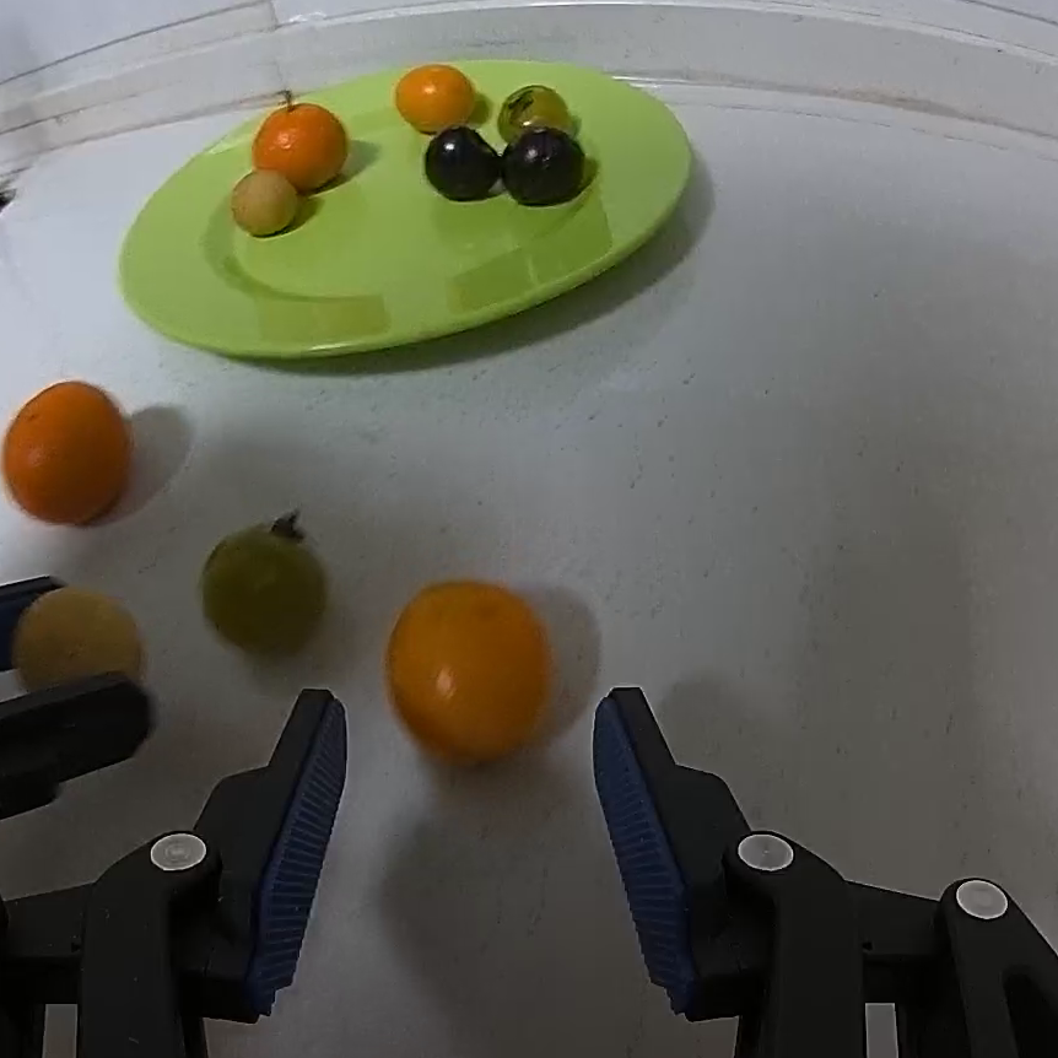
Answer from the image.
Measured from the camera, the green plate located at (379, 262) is 25 centimetres away.
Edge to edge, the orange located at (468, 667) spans 3 centimetres.
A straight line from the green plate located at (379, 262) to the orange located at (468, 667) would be 16 centimetres long.
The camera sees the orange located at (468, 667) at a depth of 13 centimetres.
